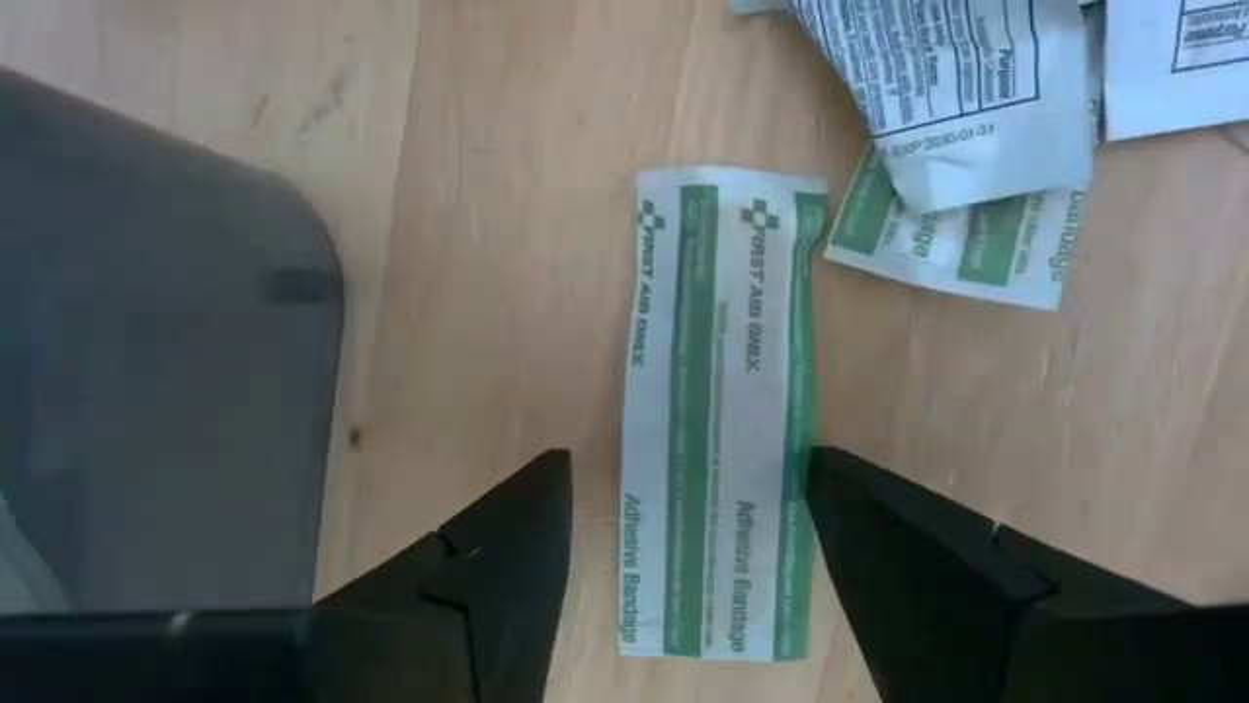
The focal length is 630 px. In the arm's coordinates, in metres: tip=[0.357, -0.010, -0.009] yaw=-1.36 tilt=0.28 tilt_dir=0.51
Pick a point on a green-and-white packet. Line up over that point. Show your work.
Green-and-white packet: at (717, 537)
Going straight down, the gripper lands at: (688, 468)
Gap right in the image: about 0.006 m
Gap up in the image: about -0.011 m
Image right, in the arm's axes = (cos(yaw), sin(yaw)) = (cos(-1.36), sin(-1.36)) = (0.209, -0.978)
Image up, in the arm's axes = (-sin(yaw), cos(yaw)) = (0.978, 0.209)
Move = gap right * image right + gap up * image up = 0.006 * (0.209, -0.978) + (-0.011) * (0.978, 0.209) = (-0.010, -0.008) m
Target = tip + move = (0.357, -0.010) + (-0.010, -0.008) = (0.347, -0.018) m
Length of the move = sqrt((-0.010)^2 + (-0.008)^2) = 0.013 m
Lined up already (within 0.02 m)? 0.013 < 0.02, so yes
